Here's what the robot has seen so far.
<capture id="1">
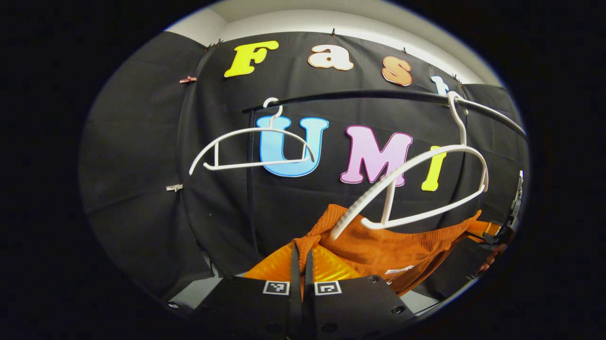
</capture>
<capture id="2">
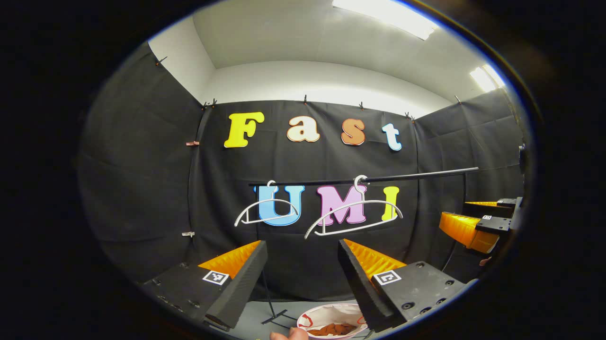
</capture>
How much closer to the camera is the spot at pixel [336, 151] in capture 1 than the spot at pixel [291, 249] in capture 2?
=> 0.228 metres
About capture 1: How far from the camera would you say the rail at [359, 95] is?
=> Around 0.215 metres
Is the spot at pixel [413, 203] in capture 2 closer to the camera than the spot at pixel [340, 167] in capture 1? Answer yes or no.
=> No
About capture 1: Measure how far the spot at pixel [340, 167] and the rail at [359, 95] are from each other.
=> Around 0.472 metres
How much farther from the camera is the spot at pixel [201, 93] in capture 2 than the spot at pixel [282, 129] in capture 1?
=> 0.855 metres
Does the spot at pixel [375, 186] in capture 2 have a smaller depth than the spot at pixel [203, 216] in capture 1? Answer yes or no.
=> No
